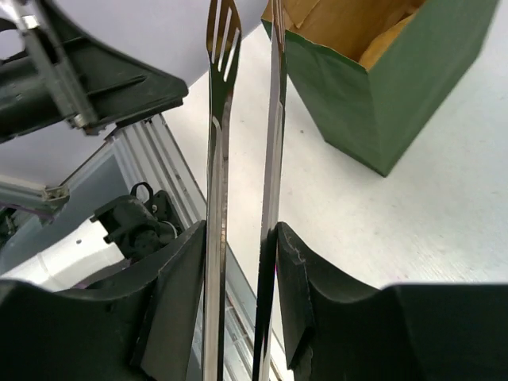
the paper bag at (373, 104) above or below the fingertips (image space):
Above.
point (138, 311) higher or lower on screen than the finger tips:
Lower.
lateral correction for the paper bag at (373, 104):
Right: 102 millimetres.
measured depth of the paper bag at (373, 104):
251 millimetres.
